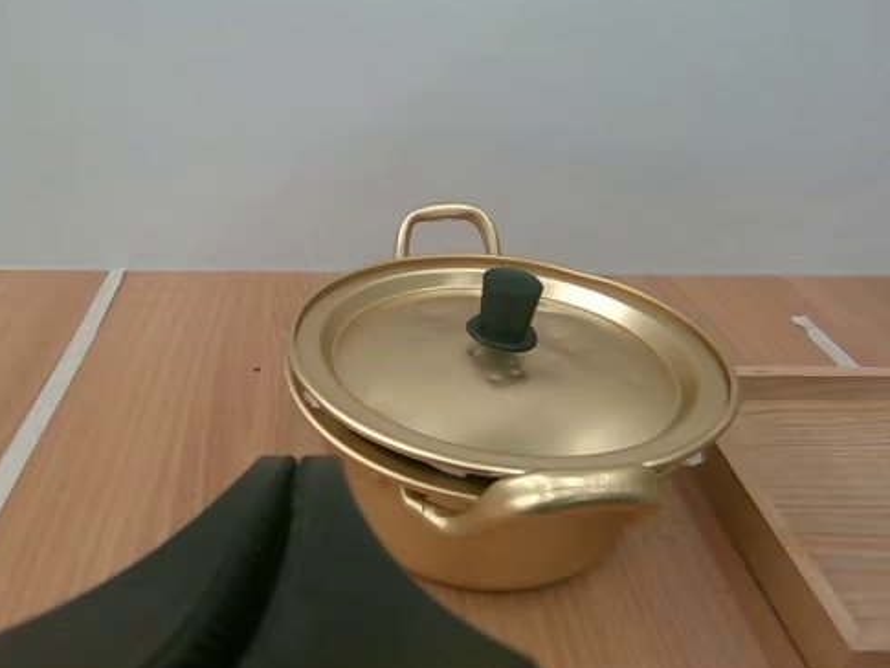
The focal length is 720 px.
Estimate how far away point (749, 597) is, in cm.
27.0
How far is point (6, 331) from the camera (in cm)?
41.8
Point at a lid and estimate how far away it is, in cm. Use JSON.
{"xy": [492, 362], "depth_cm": 26.9}
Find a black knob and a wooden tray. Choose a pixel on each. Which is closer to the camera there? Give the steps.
Black knob: at (512, 292), depth ≈ 26.5 cm
Wooden tray: at (826, 481), depth ≈ 31.3 cm
Comparison: 26.5 < 31.3
Closer to the camera: black knob
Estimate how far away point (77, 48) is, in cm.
41.2
